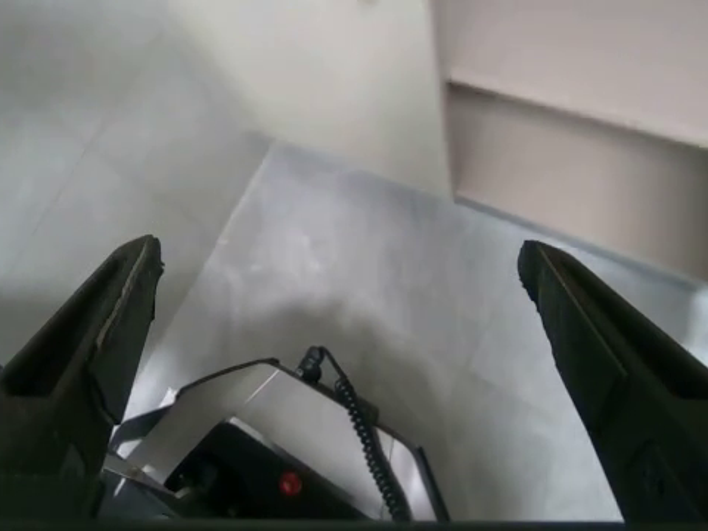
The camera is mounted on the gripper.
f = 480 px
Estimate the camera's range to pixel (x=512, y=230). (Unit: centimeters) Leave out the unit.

83.6

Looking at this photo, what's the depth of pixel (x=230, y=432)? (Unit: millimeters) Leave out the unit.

717

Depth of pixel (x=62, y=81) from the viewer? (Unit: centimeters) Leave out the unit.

58.1

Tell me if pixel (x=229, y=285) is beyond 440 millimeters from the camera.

yes

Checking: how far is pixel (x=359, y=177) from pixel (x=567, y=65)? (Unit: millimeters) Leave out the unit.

497

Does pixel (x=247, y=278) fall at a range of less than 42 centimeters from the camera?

no

